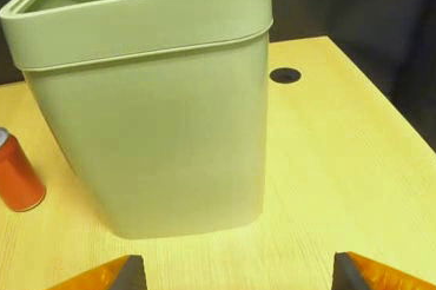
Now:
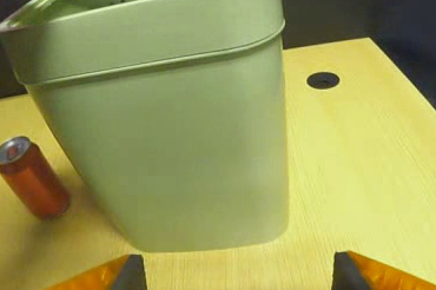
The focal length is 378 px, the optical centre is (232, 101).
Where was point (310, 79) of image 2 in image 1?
[273, 74]
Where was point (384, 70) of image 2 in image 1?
[343, 67]
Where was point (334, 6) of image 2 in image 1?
[296, 5]
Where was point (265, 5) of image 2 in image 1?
[258, 2]
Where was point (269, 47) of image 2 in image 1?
[257, 42]
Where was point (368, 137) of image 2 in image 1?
[330, 127]
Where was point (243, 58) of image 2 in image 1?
[231, 51]
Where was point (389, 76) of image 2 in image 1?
[348, 72]
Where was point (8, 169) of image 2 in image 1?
out of view
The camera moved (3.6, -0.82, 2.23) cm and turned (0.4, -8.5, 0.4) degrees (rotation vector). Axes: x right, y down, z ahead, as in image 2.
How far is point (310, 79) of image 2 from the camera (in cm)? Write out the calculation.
Same point in image 1: (273, 74)
Lens distortion: too large to triangulate
Depth ≈ 58.9 cm
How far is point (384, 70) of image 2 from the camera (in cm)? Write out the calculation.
Same point in image 1: (343, 67)
Lens distortion: too large to triangulate
Depth ≈ 58.2 cm
